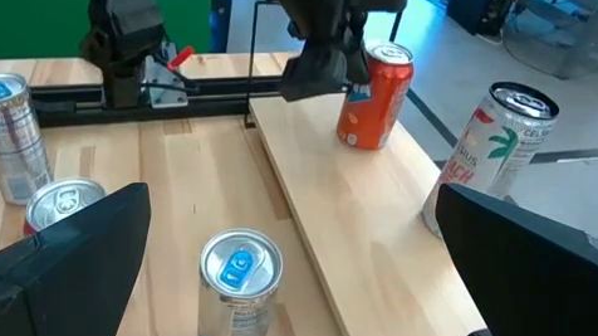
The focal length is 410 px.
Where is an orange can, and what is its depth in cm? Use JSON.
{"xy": [372, 102], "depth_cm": 46.1}
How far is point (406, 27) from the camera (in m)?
3.219
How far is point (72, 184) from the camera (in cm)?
30.8
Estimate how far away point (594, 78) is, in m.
2.858
